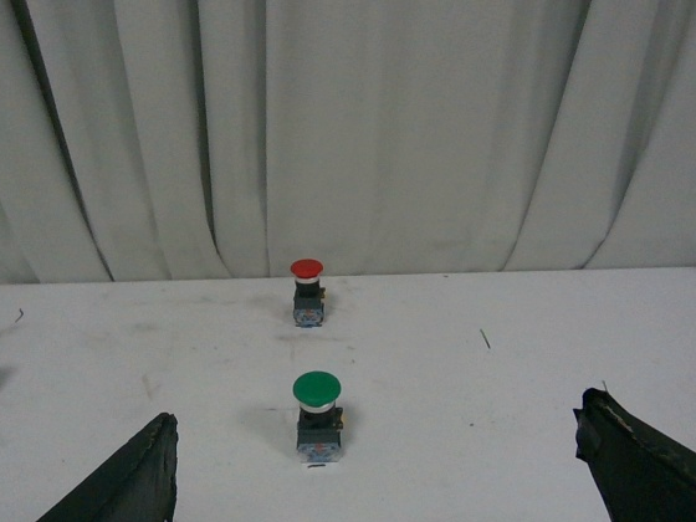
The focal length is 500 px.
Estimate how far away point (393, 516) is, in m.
0.375
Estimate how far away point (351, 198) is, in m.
0.633
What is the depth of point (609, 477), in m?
0.091
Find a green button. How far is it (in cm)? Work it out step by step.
Position in the image: (316, 388)
Edges: (293, 389), (339, 389)
Size in pixels = 339 - 293 = 46 px
Actual size: about 3.6 cm
Distance = focal length * actual size / size in pixels = 500 * 3.6 / 46 = 39.1 cm
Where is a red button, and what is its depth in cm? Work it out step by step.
Position in the image: (306, 267)
Edges: (291, 268), (322, 268)
Size in pixels = 322 - 291 = 31 px
Actual size: about 3.6 cm
Distance = focal length * actual size / size in pixels = 500 * 3.6 / 31 = 58.1 cm
